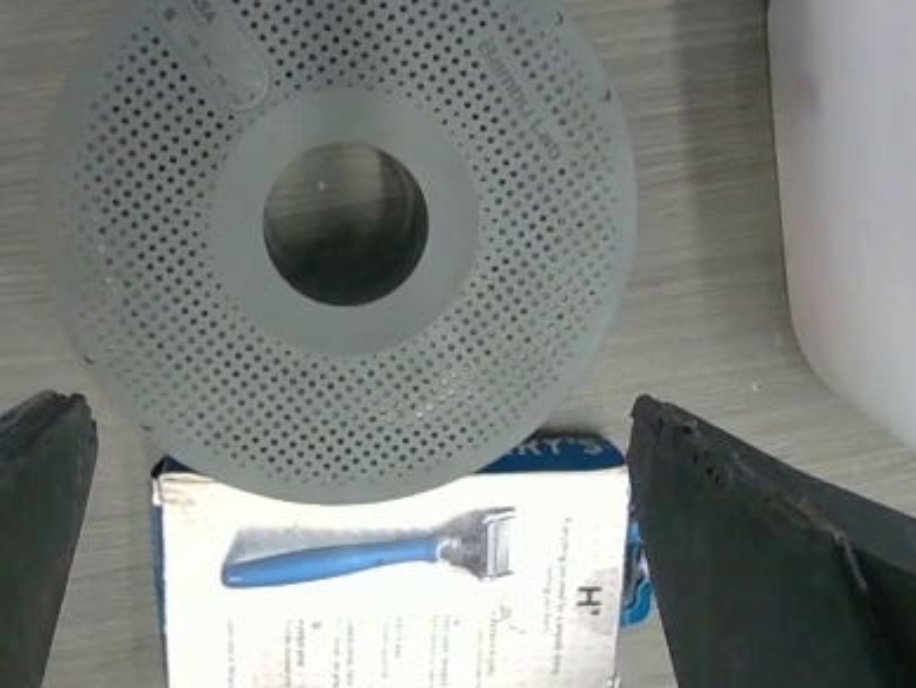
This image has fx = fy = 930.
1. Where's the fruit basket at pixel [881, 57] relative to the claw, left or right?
Right.
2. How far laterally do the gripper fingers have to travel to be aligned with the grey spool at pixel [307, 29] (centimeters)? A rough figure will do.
Left 2 cm.
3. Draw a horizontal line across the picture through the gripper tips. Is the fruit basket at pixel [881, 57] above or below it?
Above.
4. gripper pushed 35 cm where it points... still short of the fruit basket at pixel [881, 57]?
No.
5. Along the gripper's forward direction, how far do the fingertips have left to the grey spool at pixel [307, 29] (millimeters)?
About 175 mm.
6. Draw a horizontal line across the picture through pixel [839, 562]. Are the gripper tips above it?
Yes.
